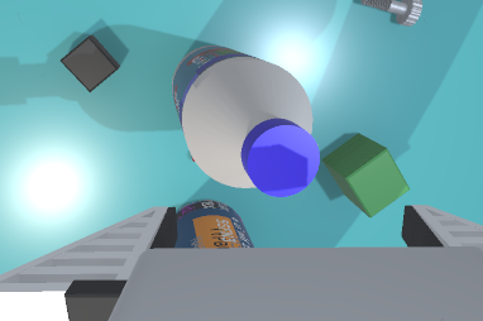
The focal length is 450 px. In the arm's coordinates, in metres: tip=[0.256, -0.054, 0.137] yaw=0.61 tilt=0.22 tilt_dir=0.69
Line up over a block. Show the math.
Block: at (90, 63)
Going straight down, the gripper lands at: (262, 182)
Error right in the image ≈ -0.083 m
Error up in the image ≈ 0.033 m
Image right, in the arm's axes = (cos(yaw), sin(yaw)) = (cos(0.61), sin(0.61)) = (0.820, 0.573)
Image up, in the arm's axes = (-sin(yaw), cos(yaw)) = (-0.573, 0.820)
Move = error right × image right + error up × image up = -0.083 × (0.820, 0.573) + 0.033 × (-0.573, 0.820) = (-0.087, -0.020) m
Goal = tip + move = (0.256, -0.054) + (-0.087, -0.020) = (0.169, -0.074) m
Distance to move = √((-0.087)² + (-0.020)²) = 0.089 m
Lined up before moving (within 0.02 m)? 0.089 ≥ 0.02, so no
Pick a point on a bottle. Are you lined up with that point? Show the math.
Bottle: at (235, 111)
Going straight down, the gripper lands at: (262, 182)
Error right in the image ≈ -0.005 m
Error up in the image ≈ 0.023 m
Image right, in the arm's axes = (cos(yaw), sin(yaw)) = (cos(0.61), sin(0.61)) = (0.820, 0.573)
Image up, in the arm's axes = (-sin(yaw), cos(yaw)) = (-0.573, 0.820)
Move = error right × image right + error up × image up = -0.005 × (0.820, 0.573) + 0.023 × (-0.573, 0.820) = (-0.017, 0.016) m
Goal = tip + move = (0.256, -0.054) + (-0.017, 0.016) = (0.239, -0.038) m
Distance to move = √((-0.017)² + 0.016²) = 0.023 m
Lined up (within 0.02 m)? 0.023 ≥ 0.02, so no
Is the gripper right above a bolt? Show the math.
Bolt: at (400, 8)
Going straight down, the gripper lands at: (262, 182)
Error right in the image ≈ 0.163 m
Error up in the image ≈ 0.071 m
Image right, in the arm's axes = (cos(yaw), sin(yaw)) = (cos(0.61), sin(0.61)) = (0.820, 0.573)
Image up, in the arm's axes = (-sin(yaw), cos(yaw)) = (-0.573, 0.820)
Move = error right × image right + error up × image up = 0.163 × (0.820, 0.573) + 0.071 × (-0.573, 0.820) = (0.093, 0.152) m
Goal = tip + move = (0.256, -0.054) + (0.093, 0.152) = (0.349, 0.098) m
Distance to move = √(0.093² + 0.152²) = 0.178 m
Lined up (within 0.02 m)? 0.178 ≥ 0.02, so no
